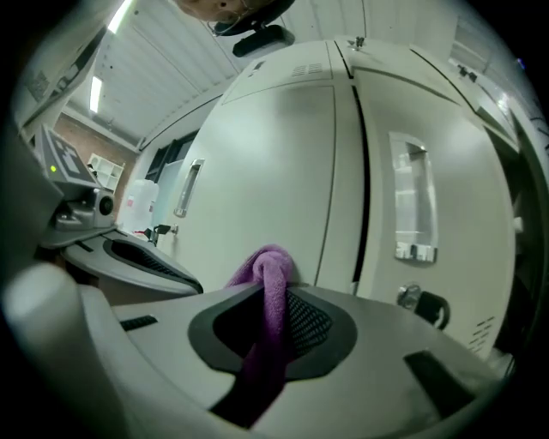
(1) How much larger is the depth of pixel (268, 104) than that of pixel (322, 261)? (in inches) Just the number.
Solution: 3.1
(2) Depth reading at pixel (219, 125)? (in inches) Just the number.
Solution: 8.4
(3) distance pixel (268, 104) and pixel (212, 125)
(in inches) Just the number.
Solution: 5.2
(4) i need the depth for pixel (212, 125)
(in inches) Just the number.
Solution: 8.9
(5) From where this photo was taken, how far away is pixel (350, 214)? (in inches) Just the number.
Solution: 3.9
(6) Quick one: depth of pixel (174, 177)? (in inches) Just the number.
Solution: 66.6
